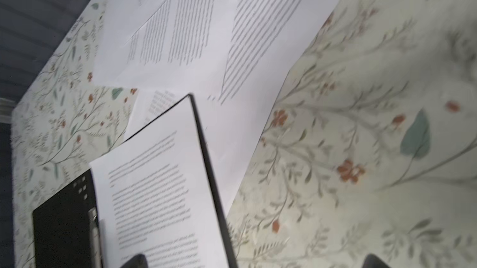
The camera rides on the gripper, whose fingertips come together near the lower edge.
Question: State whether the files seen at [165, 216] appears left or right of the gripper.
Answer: To reach the files seen at [165, 216], the hand has to go left.

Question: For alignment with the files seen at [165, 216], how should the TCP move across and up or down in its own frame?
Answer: In the gripper frame, pointing the fingers straight at the files seen at [165, 216] calls for a shift of 10.7 cm to the left and 10.5 cm down.

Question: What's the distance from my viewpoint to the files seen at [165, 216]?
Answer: Seen from the camera, the files seen at [165, 216] lie at a depth of 26.3 cm.

